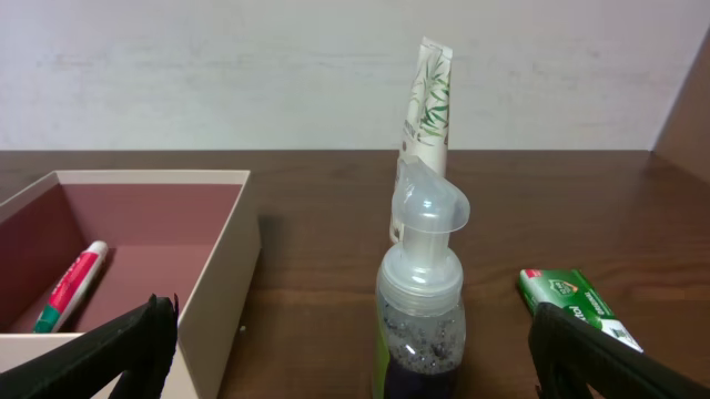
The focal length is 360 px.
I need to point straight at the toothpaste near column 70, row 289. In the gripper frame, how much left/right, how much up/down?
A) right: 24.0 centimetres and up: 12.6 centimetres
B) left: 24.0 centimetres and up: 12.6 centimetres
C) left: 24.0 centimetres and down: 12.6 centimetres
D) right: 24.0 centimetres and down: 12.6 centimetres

C

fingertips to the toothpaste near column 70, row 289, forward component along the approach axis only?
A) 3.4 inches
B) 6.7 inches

B

